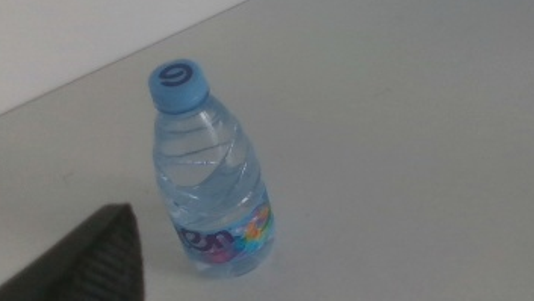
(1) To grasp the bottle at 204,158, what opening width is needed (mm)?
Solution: 63 mm
